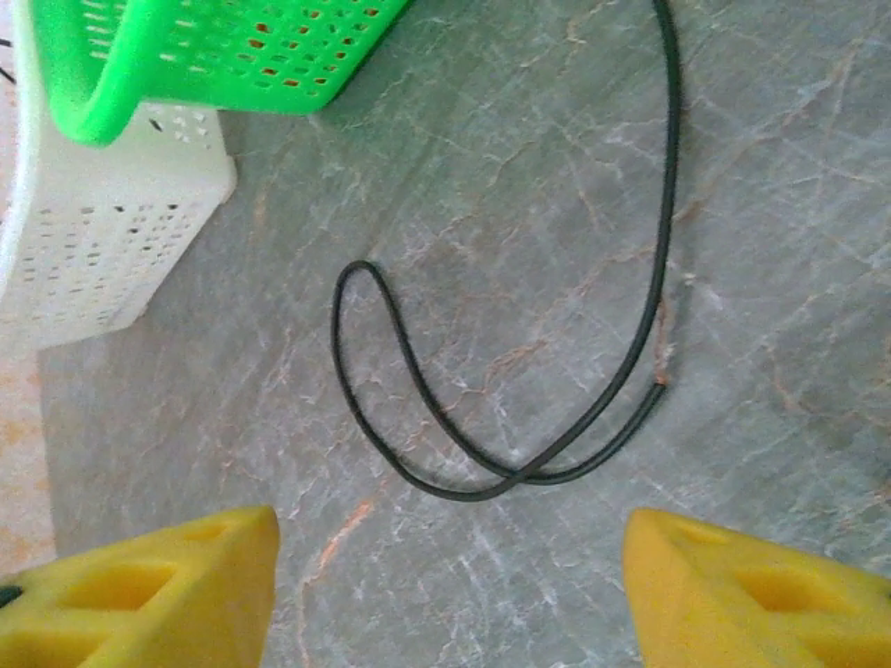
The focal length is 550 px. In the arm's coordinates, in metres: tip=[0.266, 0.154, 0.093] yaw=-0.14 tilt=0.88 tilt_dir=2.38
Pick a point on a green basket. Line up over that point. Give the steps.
Green basket: at (273, 56)
Going straight down, the gripper lands at: (652, 460)
Offset right in the image ≈ -0.116 m
Offset up in the image ≈ 0.134 m
Image right, in the arm's axes = (cos(yaw), sin(yaw)) = (cos(-0.14), sin(-0.14)) = (0.990, -0.140)
Image up, in the arm's axes = (-sin(yaw), cos(yaw)) = (0.140, 0.990)
Move = offset right × image right + offset up × image up = -0.116 × (0.990, -0.140) + 0.134 × (0.140, 0.990) = (-0.096, 0.149) m
Target = tip + move = (0.266, 0.154) + (-0.096, 0.149) = (0.170, 0.303) m
Distance to move = √((-0.096)² + 0.149²) = 0.177 m
Lined up to begin with (within 0.02 m)? 0.177 ≥ 0.02, so no
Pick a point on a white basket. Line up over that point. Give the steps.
White basket: at (100, 221)
Going straight down, the gripper lands at: (652, 460)
Offset right in the image ≈ -0.239 m
Offset up in the image ≈ 0.090 m
Image right, in the arm's axes = (cos(yaw), sin(yaw)) = (cos(-0.14), sin(-0.14)) = (0.990, -0.140)
Image up, in the arm's axes = (-sin(yaw), cos(yaw)) = (0.140, 0.990)
Move = offset right × image right + offset up × image up = -0.239 × (0.990, -0.140) + 0.090 × (0.140, 0.990) = (-0.224, 0.123) m
Target = tip + move = (0.266, 0.154) + (-0.224, 0.123) = (0.042, 0.277) m
Distance to move = √((-0.224)² + 0.123²) = 0.256 m
Lined up to begin with (within 0.02 m)? 0.256 ≥ 0.02, so no
